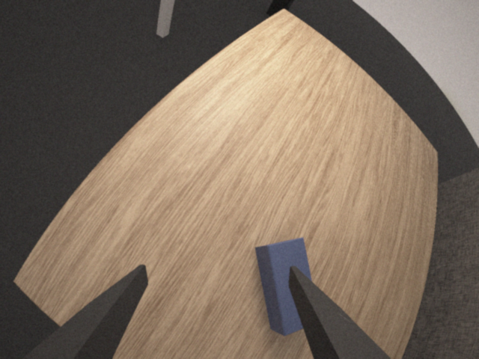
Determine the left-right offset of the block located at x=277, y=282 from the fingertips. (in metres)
0.060 metres to the right
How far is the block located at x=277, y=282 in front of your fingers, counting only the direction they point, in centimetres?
10.0 centimetres
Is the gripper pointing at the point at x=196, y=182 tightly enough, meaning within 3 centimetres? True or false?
False
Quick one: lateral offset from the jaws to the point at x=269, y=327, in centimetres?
5.7 centimetres to the right
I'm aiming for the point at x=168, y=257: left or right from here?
Left
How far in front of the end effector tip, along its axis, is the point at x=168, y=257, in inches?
4.5 inches
